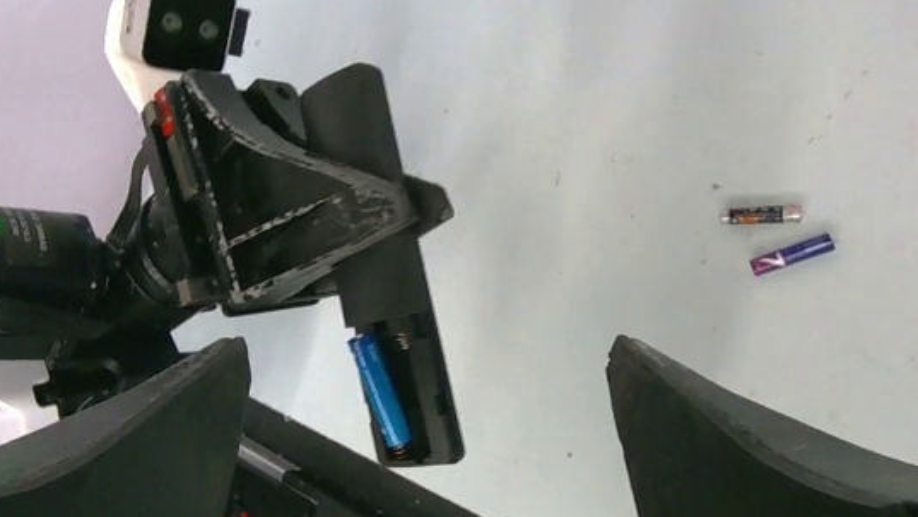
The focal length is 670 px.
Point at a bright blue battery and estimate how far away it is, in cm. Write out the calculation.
Pixel: (385, 404)
Edge pixels: (359, 335), (402, 451)
Size in pixels = sqrt((402 - 359)^2 + (451 - 335)^2) = 124 px
Actual size ≈ 4.5 cm
Depth = focal length * actual size / size in pixels = 670 * 4.5 / 124 = 24.3 cm
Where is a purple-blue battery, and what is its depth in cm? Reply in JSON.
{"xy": [804, 250], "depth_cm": 36.9}
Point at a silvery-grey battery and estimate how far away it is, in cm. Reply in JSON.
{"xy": [780, 213], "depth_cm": 38.0}
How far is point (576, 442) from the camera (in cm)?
42.7
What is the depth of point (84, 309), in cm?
31.1
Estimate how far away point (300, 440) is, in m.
0.56
